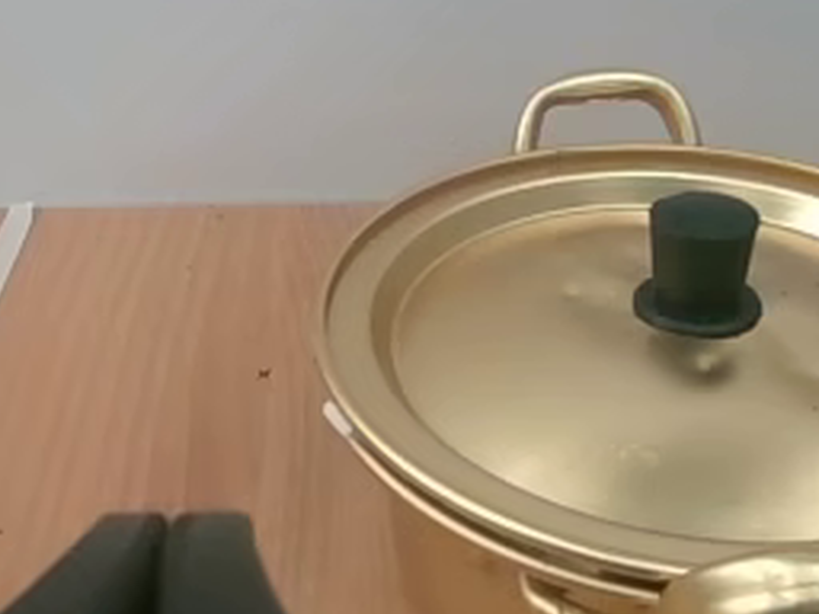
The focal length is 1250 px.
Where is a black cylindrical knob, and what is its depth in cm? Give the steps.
Position in the image: (695, 292)
Endpoints: (697, 193), (697, 337)
Apparent size = 337 - 193 = 144 px
Physical size ≈ 3.2 cm
Distance from the camera = focal length * physical size / apparent size = 1250 * 3.2 / 144 = 27.8 cm
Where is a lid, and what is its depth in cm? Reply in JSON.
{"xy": [660, 356], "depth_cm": 26.9}
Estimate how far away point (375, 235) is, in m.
0.322
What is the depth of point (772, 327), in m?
0.276
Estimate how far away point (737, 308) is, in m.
0.273
